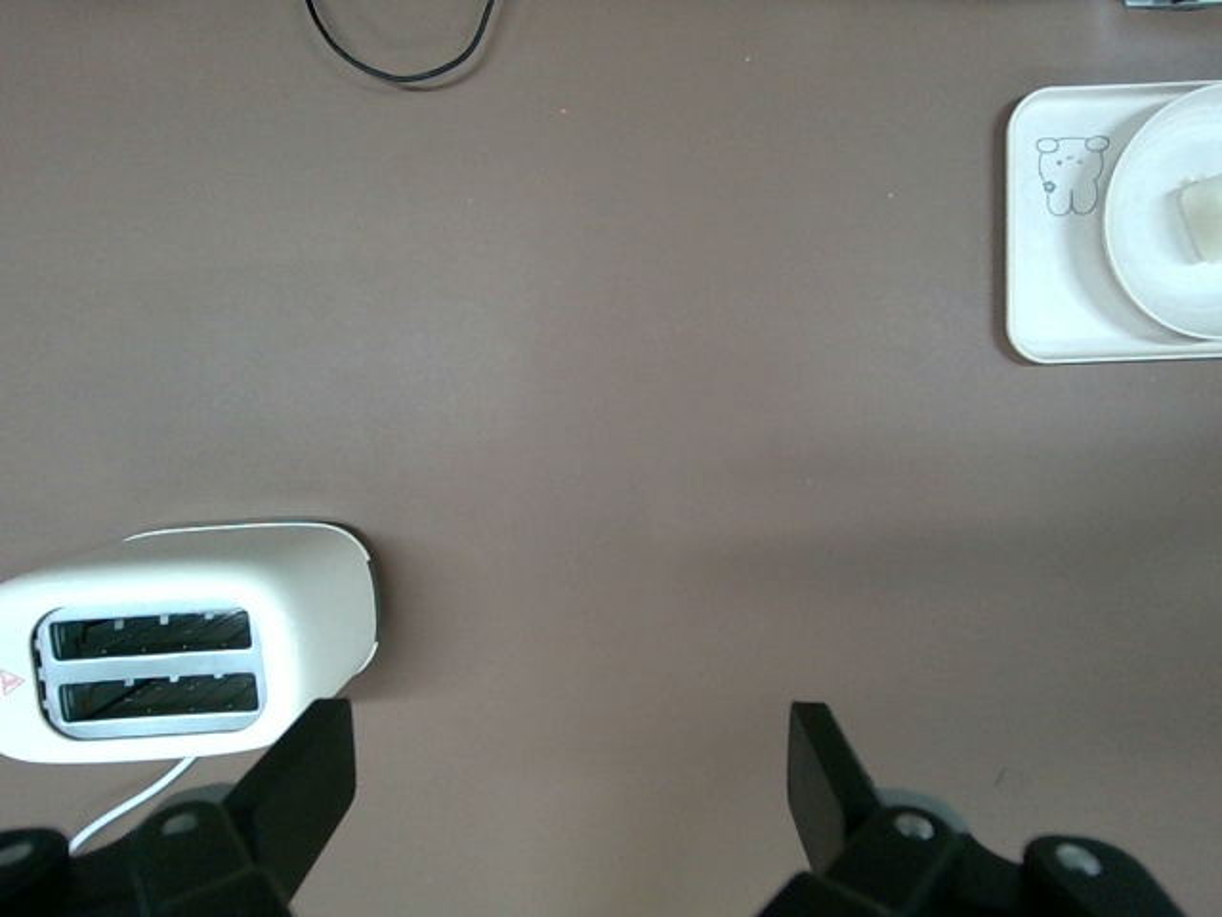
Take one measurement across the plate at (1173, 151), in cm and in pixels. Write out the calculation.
Real size ≈ 17.0 cm
Opposite edges: (1162, 109), (1162, 323)
Apparent size = 323 - 109 = 214 px
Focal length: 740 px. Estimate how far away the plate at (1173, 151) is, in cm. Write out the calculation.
Distance = focal length × real size / apparent size = 740 × 17.0 / 214 = 58.8 cm
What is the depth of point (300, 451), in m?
0.620
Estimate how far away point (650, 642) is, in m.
0.637
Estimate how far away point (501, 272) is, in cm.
61.0
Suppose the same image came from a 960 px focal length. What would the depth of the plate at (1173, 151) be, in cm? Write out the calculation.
Distance = focal length × real size / apparent size = 960 × 17.0 / 214 = 76.3 cm
